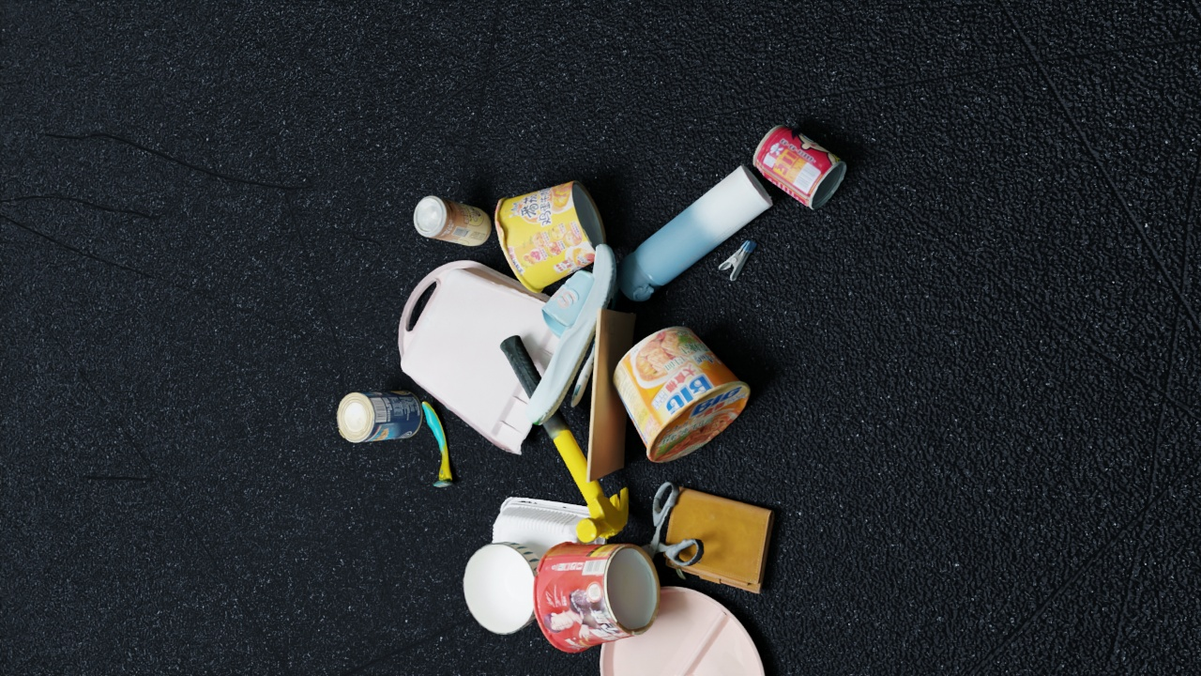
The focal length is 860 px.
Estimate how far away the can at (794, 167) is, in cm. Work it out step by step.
Edges: (760, 141), (836, 190)
True size ≈ 10.9 cm
Size in pixels = sqrt((836 - 760)^2 + (190 - 141)^2) = 90 px
Depth = focal length * true size / size in pixels = 860 * 10.9 / 90 = 104.2 cm
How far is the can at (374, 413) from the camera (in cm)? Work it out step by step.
Edges: (336, 418), (423, 415)
True size ≈ 13.2 cm
Size in pixels = sqrt((423 - 336)^2 + (418 - 415)^2) = 87 px
Depth = focal length * true size / size in pixels = 860 * 13.2 / 87 = 130.5 cm
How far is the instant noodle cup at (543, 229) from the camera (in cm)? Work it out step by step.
Edges: (503, 253), (599, 213)
True size ≈ 14.1 cm
Size in pixels = sqrt((599 - 503)^2 + (253 - 213)^2) = 104 px
Depth = focal length * true size / size in pixels = 860 * 14.1 / 104 = 116.6 cm
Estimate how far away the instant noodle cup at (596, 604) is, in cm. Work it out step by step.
Edges: (533, 597), (659, 597)
True size ≈ 15.7 cm
Size in pixels = 659 - 533 = 126 px
Depth = focal length * true size / size in pixels = 860 * 15.7 / 126 = 107.2 cm
